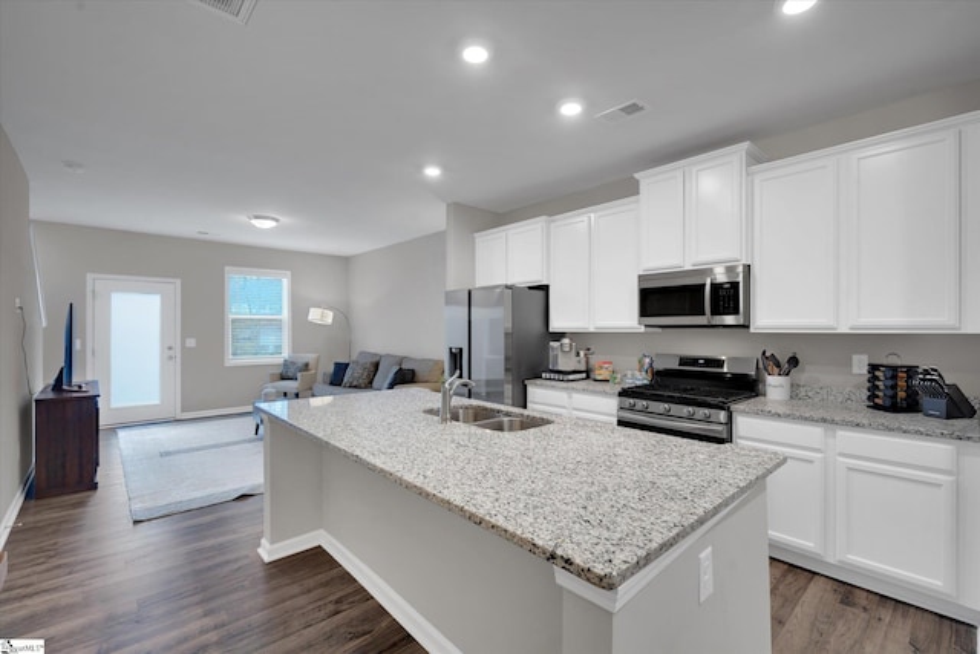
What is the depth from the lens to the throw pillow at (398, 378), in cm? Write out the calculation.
Opposite edges: (387, 383), (415, 375)
True span across the view ≈ 35.7 cm
Apparent span = √((415 - 387)² + (383 - 375)²) = 29 px
Focal length ≈ 460 px
Distance = focal length × true span / apparent span = 460 × 35.7 / 29 = 566.3 cm
